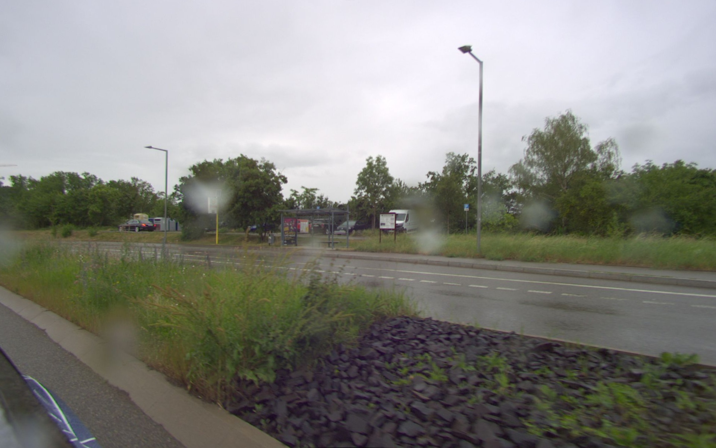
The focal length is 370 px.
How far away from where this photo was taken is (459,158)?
55531 millimetres

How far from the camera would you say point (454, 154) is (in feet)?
182

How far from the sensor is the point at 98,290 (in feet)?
22.2

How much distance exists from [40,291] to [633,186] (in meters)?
32.9

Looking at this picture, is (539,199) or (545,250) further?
(539,199)

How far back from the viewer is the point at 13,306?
734cm

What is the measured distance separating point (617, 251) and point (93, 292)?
1461cm

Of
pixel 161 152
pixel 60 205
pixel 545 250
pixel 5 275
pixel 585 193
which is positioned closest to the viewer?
pixel 5 275

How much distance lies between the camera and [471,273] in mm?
12104

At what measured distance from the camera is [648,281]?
31.3 feet

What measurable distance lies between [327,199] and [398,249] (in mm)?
28574

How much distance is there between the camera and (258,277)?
749 centimetres

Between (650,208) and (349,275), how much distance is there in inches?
930

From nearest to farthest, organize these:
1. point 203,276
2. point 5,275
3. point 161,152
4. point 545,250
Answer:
point 203,276 < point 5,275 < point 545,250 < point 161,152

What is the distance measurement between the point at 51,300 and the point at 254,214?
2020cm

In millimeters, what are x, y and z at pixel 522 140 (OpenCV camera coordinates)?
(15383, -7266, 33670)

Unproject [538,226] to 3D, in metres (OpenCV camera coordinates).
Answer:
(17.99, 0.40, 36.01)

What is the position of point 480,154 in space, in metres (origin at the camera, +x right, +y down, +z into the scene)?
(5.41, -2.80, 15.73)

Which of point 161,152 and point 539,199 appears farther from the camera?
point 539,199

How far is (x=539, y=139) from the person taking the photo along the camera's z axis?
3321 cm

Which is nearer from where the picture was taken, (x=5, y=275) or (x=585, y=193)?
(x=5, y=275)

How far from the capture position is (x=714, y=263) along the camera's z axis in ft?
33.6

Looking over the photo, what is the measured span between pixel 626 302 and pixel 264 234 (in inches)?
964
